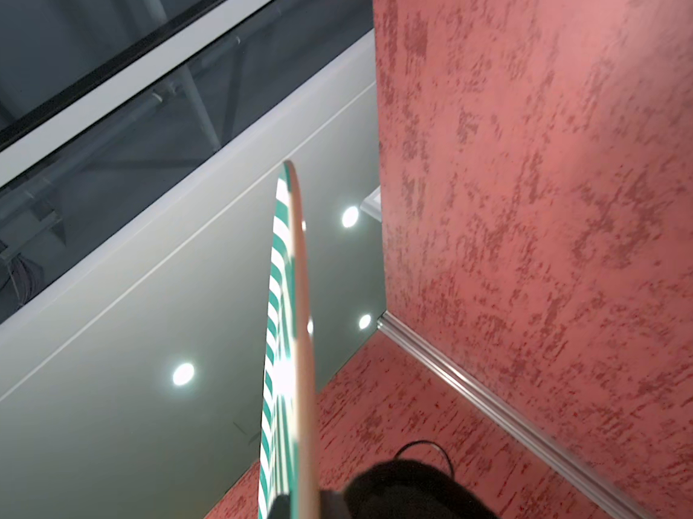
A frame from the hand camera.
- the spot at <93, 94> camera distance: 127 centimetres
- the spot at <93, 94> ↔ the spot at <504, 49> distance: 133 centimetres
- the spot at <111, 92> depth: 131 centimetres
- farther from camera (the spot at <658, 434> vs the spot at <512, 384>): the spot at <512, 384>
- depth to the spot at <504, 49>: 41 centimetres
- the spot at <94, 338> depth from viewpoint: 171 centimetres
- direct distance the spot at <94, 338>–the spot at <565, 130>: 192 centimetres
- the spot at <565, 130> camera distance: 41 centimetres
